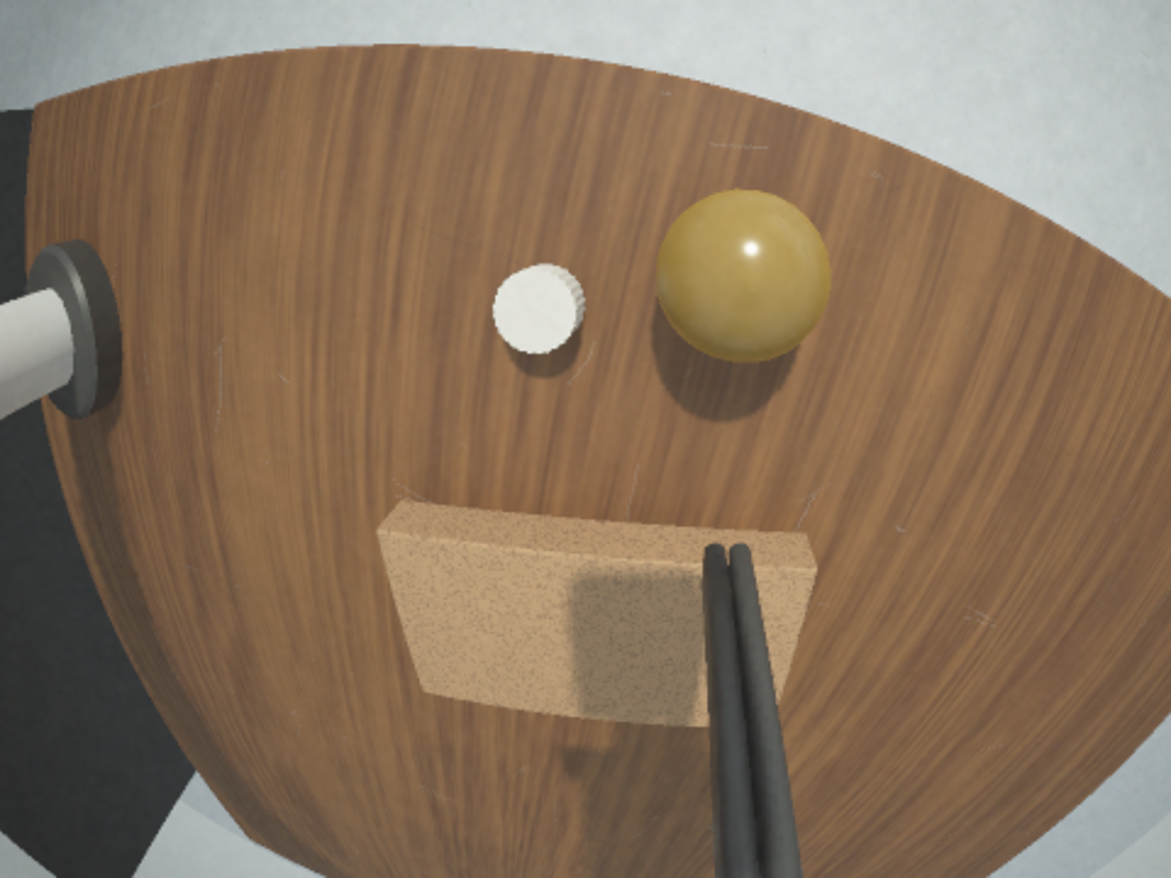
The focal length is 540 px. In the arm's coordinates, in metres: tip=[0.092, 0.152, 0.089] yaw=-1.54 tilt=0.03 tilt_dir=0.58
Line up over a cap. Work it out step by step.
Cap: at (540, 308)
Where the gripper would land: (713, 443)
Offset right in the image ≈ -0.049 m
Offset up in the image ≈ 0.045 m
Image right, in the arm's axes = (cos(yaw), sin(yaw)) = (cos(-1.54), sin(-1.54)) = (0.031, -1.000)
Image up, in the arm's axes = (-sin(yaw), cos(yaw)) = (1.000, 0.031)
Move = offset right × image right + offset up × image up = -0.049 × (0.031, -1.000) + 0.045 × (1.000, 0.031) = (0.043, 0.050) m
New position = tip + move = (0.092, 0.152) + (0.043, 0.050) = (0.135, 0.202) m
Distance to move = √(0.043² + 0.050²) = 0.066 m
Already lined up (within 0.02 m)? 0.066 ≥ 0.02, so no
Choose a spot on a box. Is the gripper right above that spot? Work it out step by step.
Box: at (576, 608)
Where the gripper would land: (713, 443)
Offset right in the image ≈ -0.044 m
Offset up in the image ≈ -0.051 m
Image right, in the arm's axes = (cos(yaw), sin(yaw)) = (cos(-1.54), sin(-1.54)) = (0.031, -1.000)
Image up, in the arm's axes = (-sin(yaw), cos(yaw)) = (1.000, 0.031)
Move = offset right × image right + offset up × image up = -0.044 × (0.031, -1.000) + (-0.051) × (1.000, 0.031) = (-0.052, 0.042) m
New position = tip + move = (0.092, 0.152) + (-0.052, 0.042) = (0.040, 0.194) m
Distance to move = √((-0.052)² + 0.042²) = 0.067 m
Lined up (within 0.02 m)? 0.067 ≥ 0.02, so no
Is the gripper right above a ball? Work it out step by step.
Ball: at (742, 276)
Where the gripper would land: (713, 443)
Offset right in the image ≈ 0.003 m
Offset up in the image ≈ 0.056 m
Image right, in the arm's axes = (cos(yaw), sin(yaw)) = (cos(-1.54), sin(-1.54)) = (0.031, -1.000)
Image up, in the arm's axes = (-sin(yaw), cos(yaw)) = (1.000, 0.031)
Move = offset right × image right + offset up × image up = 0.003 × (0.031, -1.000) + 0.056 × (1.000, 0.031) = (0.056, -0.001) m
New position = tip + move = (0.092, 0.152) + (0.056, -0.001) = (0.148, 0.151) m
Distance to move = √(0.056² + (-0.001)²) = 0.056 m
Lined up (within 0.02 m)? 0.056 ≥ 0.02, so no
